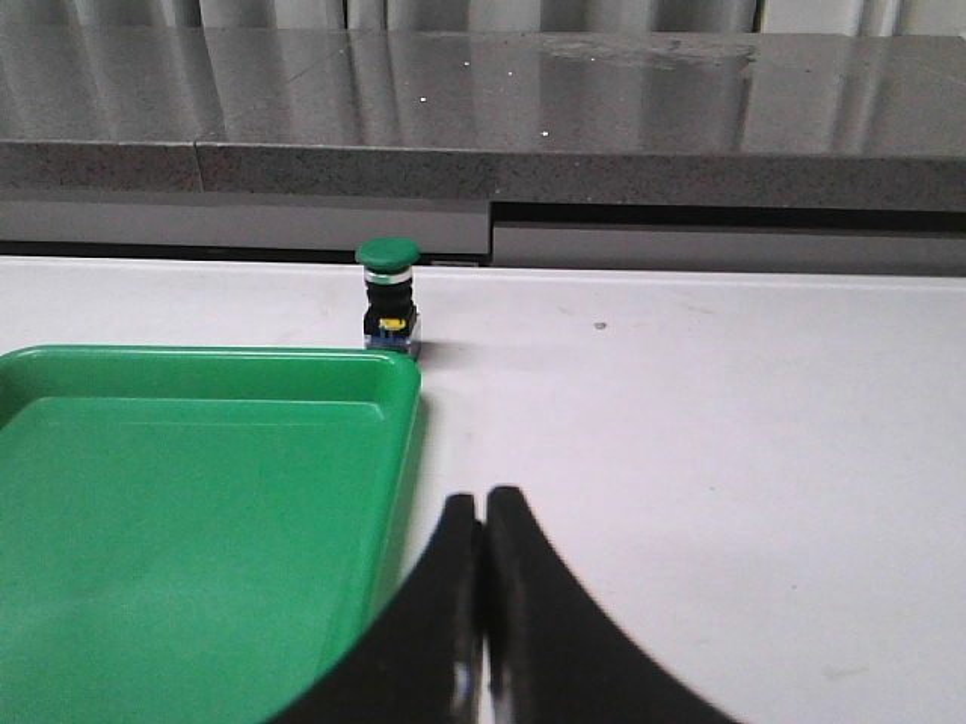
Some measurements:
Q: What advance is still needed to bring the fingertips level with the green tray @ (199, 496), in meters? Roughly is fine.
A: 0.22 meters
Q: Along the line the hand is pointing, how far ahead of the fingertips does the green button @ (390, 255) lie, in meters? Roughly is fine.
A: 0.33 meters
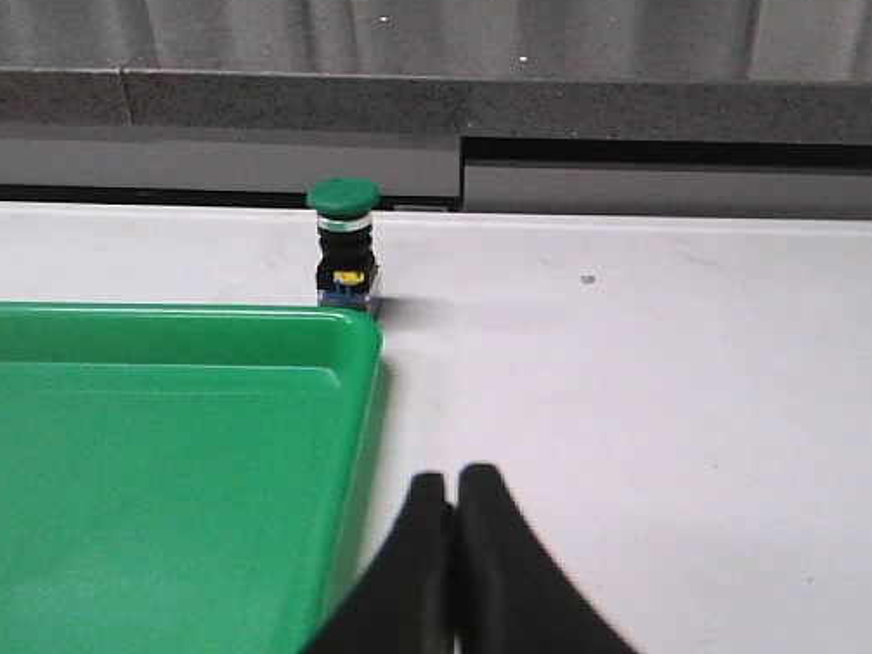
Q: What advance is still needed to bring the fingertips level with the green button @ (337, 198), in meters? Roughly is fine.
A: 0.33 meters
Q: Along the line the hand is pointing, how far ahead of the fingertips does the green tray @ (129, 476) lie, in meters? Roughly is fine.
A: 0.22 meters
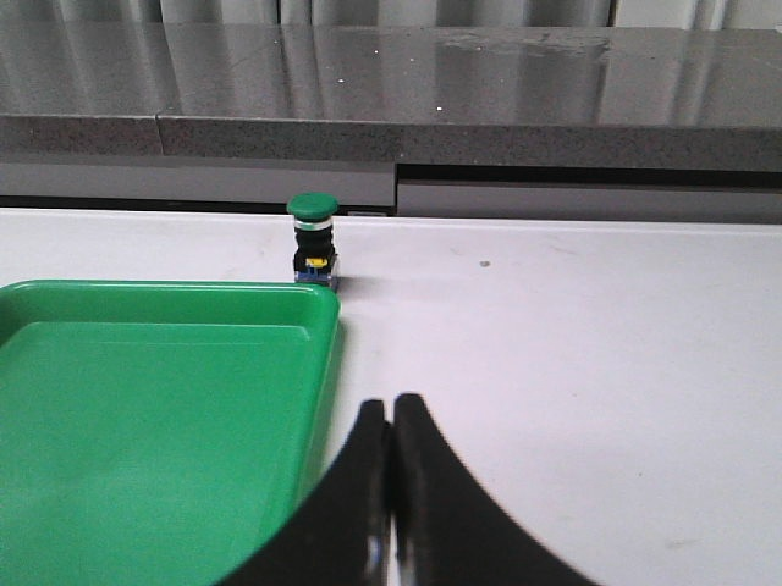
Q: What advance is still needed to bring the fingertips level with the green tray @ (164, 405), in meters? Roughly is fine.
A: 0.22 meters
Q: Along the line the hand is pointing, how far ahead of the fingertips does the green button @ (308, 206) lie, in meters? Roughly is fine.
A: 0.33 meters
